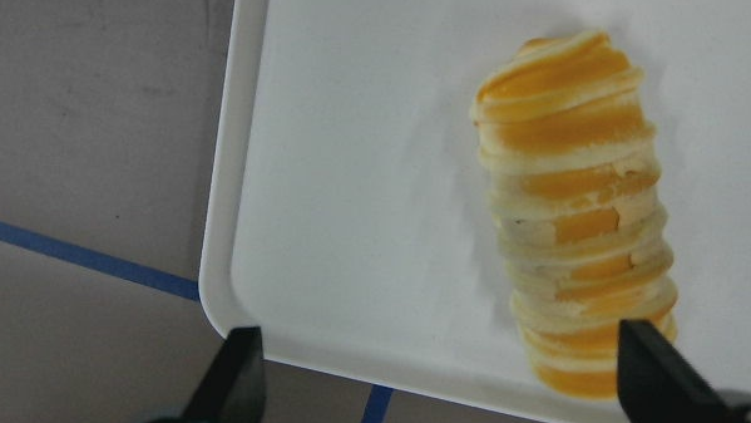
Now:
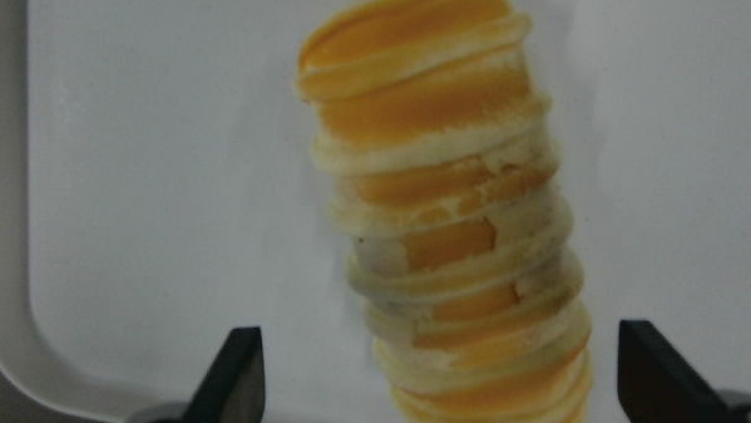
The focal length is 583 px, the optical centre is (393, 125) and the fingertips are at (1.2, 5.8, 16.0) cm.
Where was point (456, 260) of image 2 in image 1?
[591, 236]
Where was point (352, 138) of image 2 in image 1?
[522, 149]
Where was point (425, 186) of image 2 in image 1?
[574, 183]
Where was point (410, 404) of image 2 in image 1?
[544, 345]
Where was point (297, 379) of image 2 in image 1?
[437, 336]
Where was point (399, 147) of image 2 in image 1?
[558, 156]
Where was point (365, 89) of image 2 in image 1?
[537, 116]
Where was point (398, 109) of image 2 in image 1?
[558, 130]
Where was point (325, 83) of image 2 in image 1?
[508, 111]
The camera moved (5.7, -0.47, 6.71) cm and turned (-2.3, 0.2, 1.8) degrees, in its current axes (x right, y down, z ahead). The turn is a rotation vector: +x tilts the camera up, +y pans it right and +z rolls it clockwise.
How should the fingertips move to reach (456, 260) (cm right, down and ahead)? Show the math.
In image 1: (591, 236)
Lens distortion: small
Corrected for the turn = (591, 236) rotated by (2.3, -0.2, -1.8) degrees = (590, 206)
Disparity in x = 590 − 456 = 134 px
Pixels from centre = 590 − 393 = 197 px
Depth = (focal length × move right − pixels from centre × move ahead) / disparity = (583 × 5.7 − 197 × 6.71) / 134 = (3323.1 − 1321.87) / 134 = 2001.23 / 134 = 14.9 cm
Right of the camera = (x − centre x) × depth / focal length = (456 − 393) × 14.9 / 583 = 1.6 cm
Down from the camera = (y − centre y) × depth / focal length = (260 − 125) × 14.9 / 583 = 3.5 cm
From the fingertips = (right, down, depth) − fingertips = (1.6, 3.5, 14.9) − (1.2, 5.8, 16.0) = (0.4, -2.3, -1.1) cm
Would closing now pinch that exact spot? no
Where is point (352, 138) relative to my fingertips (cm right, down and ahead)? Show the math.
In image 1: (522, 149)
Lens distortion: small
Corrected for the turn = (522, 149) rotated by (2.3, -0.2, -1.8) degrees = (520, 122)
Disparity in x = 520 − 352 = 168 px
Pixels from centre = 520 − 393 = 127 px
Depth = (focal length × move right − pixels from centre × move ahead) / disparity = (583 × 5.7 − 127 × 6.71) / 168 = (3323.1 − 852.17) / 168 = 2470.93 / 168 = 14.7 cm
Right of the camera = (x − centre x) × depth / focal length = (352 − 393) × 14.7 / 583 = -1.0 cm
Down from the camera = (y − centre y) × depth / focal length = (138 − 125) × 14.7 / 583 = 0.3 cm
From the fingertips = (right, down, depth) − fingertips = (-1.0, 0.3, 14.7) − (1.2, 5.8, 16.0) = (-2.2, -5.5, -1.3) cm
Would closing now pinch that exact spot? no
